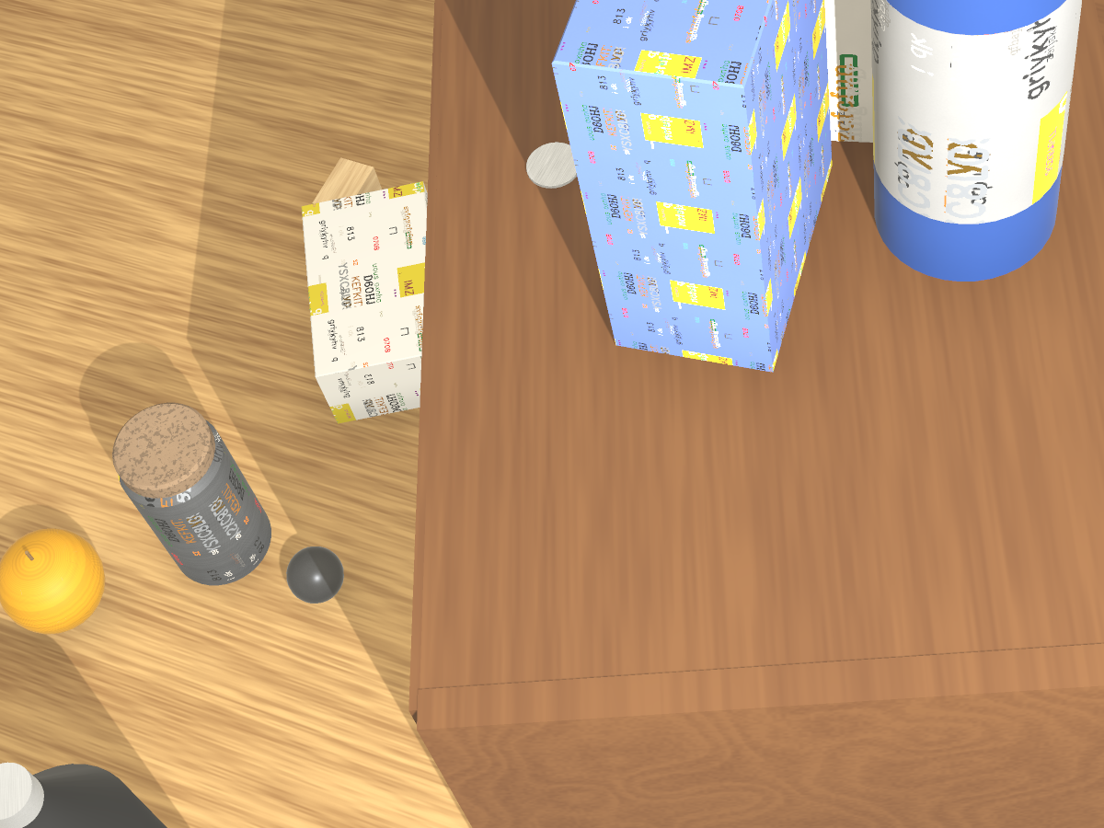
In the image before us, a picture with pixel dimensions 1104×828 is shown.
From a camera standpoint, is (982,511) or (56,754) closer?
(982,511)

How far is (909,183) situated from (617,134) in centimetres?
14.1

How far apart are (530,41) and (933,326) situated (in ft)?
0.81

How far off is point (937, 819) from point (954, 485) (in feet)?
0.53

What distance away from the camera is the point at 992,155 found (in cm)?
71.9

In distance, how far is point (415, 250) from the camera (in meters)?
1.40

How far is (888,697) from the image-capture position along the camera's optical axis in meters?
0.70

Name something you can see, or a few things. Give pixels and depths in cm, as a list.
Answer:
- box [698,165]: 67.4 cm
- coin [551,166]: 85.2 cm

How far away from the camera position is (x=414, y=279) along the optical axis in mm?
1381

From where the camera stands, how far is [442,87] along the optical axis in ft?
2.92

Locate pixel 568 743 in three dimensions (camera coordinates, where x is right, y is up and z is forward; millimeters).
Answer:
(6, -128, 735)

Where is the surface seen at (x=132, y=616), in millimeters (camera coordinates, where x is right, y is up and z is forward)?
(-298, -144, 1348)

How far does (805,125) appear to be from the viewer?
2.463ft

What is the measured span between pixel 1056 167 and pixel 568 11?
26.1 cm

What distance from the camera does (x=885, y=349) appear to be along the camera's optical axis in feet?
2.55

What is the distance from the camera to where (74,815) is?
0.98 metres

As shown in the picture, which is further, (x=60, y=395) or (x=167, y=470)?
(x=60, y=395)

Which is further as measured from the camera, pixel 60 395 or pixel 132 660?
pixel 60 395
